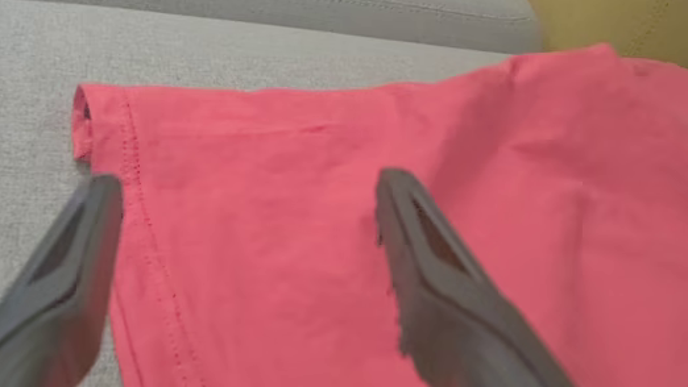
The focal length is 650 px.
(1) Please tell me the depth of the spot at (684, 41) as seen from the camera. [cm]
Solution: ~67.0 centimetres
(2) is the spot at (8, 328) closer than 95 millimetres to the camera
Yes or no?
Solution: yes
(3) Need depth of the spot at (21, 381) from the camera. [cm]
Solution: ~6.6 centimetres
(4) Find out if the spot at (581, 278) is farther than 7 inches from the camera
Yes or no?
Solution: yes
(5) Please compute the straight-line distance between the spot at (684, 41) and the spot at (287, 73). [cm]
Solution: ~49.7 centimetres
